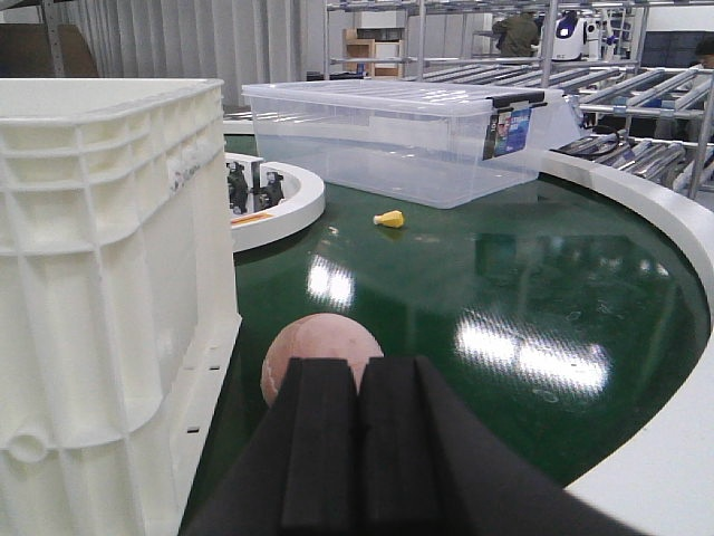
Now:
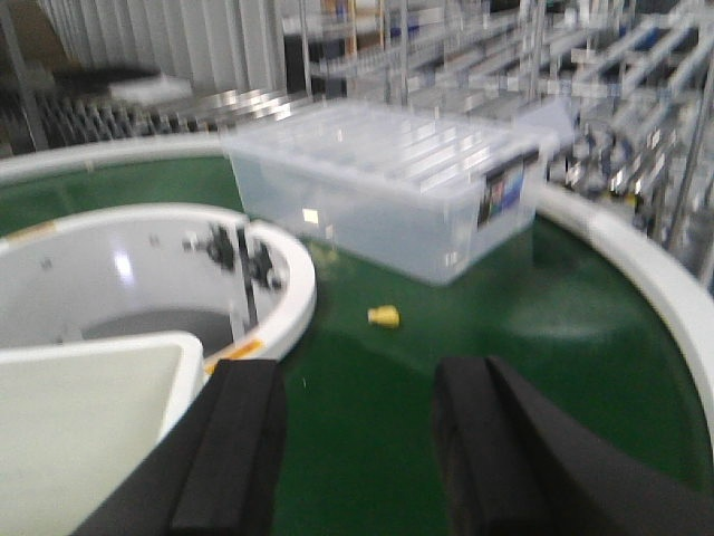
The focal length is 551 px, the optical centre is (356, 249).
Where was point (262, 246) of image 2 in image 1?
[275, 176]
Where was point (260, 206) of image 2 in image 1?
[275, 152]
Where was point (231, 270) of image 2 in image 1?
[244, 205]
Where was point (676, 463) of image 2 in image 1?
[670, 307]
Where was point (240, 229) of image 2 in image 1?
[255, 164]
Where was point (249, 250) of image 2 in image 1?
[262, 183]
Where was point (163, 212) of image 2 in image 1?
hidden
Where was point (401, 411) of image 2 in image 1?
[401, 273]
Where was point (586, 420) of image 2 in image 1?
[581, 281]
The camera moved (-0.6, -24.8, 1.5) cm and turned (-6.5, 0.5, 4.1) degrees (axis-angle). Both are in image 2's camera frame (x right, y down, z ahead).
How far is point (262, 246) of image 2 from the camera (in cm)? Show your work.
In image 1: (275, 176)
Lens distortion: small
With the camera's turn undone = (275, 176) rotated by (6.5, -0.5, -4.1) degrees = (261, 117)
Disparity in y = 117 − 246 = -129 px
Pixels from centre = 117 − 249 = -132 px
Depth = (focal length × move down − pixels from centre × move ahead) / disparity = (551 × (-24.8) − (-132) × 1.5) / (-129) = (-13664.8 − (-198)) / (-129) = -13466.8 / (-129) = 104.4 cm
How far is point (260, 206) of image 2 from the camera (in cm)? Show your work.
In image 1: (275, 152)
Lens distortion: small
With the camera's turn undone = (275, 152) rotated by (6.5, -0.5, -4.1) degrees = (259, 92)
Disparity in y = 92 − 206 = -114 px
Pixels from centre = 92 − 249 = -157 px
Depth = (focal length × move down − pixels from centre × move ahead) / disparity = (551 × (-24.8) − (-157) × 1.5) / (-114) = (-13664.8 − (-235.5)) / (-114) = -13429.3 / (-114) = 117.8 cm
